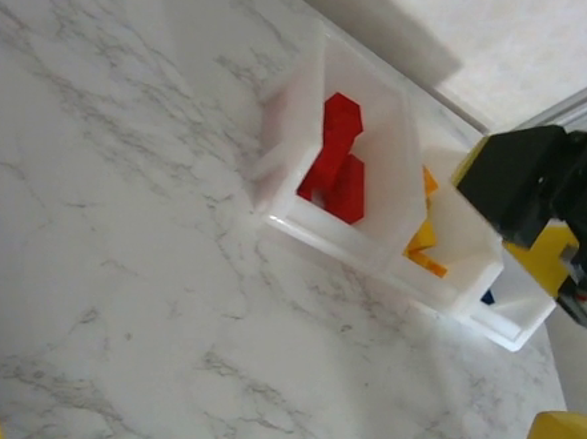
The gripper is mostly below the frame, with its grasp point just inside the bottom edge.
**Question:** What's the distance from the claw tips to the red lego near (346,198)? Use millimetres. Say it as you would aloud.
**Answer:** Three hundred eighty millimetres

